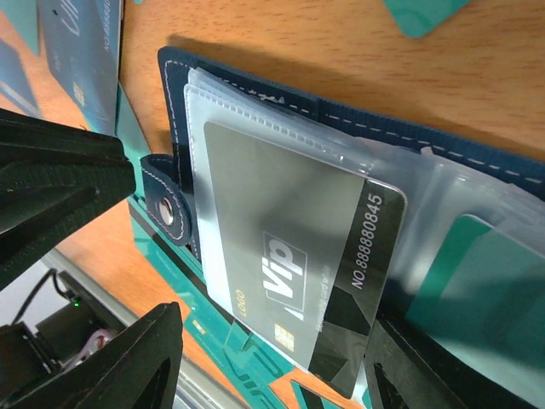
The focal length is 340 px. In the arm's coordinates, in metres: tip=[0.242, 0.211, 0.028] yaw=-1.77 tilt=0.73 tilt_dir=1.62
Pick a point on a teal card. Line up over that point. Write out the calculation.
Teal card: pixel (417, 17)
Going straight down, the gripper lands at: (293, 299)
Gap right in the picture ≈ 0.015 m
Gap up in the picture ≈ 0.077 m
Picture right, in the arm's axes = (cos(yaw), sin(yaw)) = (cos(-1.77), sin(-1.77)) = (-0.198, -0.980)
Picture up, in the arm's axes = (-sin(yaw), cos(yaw)) = (0.980, -0.198)
Move = gap right * picture right + gap up * picture up = 0.015 * (-0.198, -0.980) + 0.077 * (0.980, -0.198) = (0.072, -0.030) m
Target = tip + move = (0.242, 0.211) + (0.072, -0.030) = (0.314, 0.181) m
Length of the move = sqrt(0.072^2 + (-0.030)^2) = 0.078 m
Lined up already (within 0.02 m)? 0.078 >= 0.02, so no
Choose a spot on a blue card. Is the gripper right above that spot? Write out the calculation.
Blue card: pixel (82, 29)
Going straight down, the gripper lands at: (293, 299)
Gap right in the picture ≈ -0.107 m
Gap up in the picture ≈ 0.065 m
Picture right, in the arm's axes = (cos(yaw), sin(yaw)) = (cos(-1.77), sin(-1.77)) = (-0.198, -0.980)
Picture up, in the arm's axes = (-sin(yaw), cos(yaw)) = (0.980, -0.198)
Move = gap right * picture right + gap up * picture up = -0.107 * (-0.198, -0.980) + 0.065 * (0.980, -0.198) = (0.085, 0.092) m
Target = tip + move = (0.242, 0.211) + (0.085, 0.092) = (0.327, 0.303) m
Length of the move = sqrt(0.085^2 + 0.092^2) = 0.125 m
Lined up (within 0.02 m)? 0.125 >= 0.02, so no
